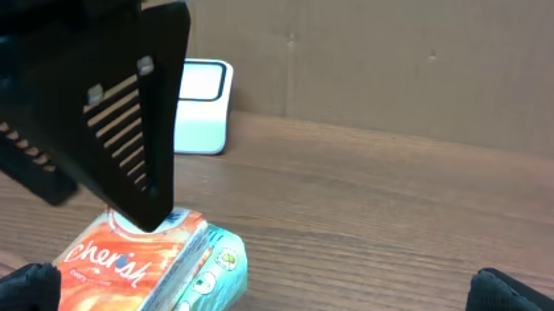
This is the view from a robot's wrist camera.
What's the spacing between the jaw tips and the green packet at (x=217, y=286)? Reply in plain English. About 11.3cm straight-line.
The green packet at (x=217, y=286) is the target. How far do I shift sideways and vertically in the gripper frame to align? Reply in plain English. The gripper should go 2.2cm to the left and 7.8cm down.
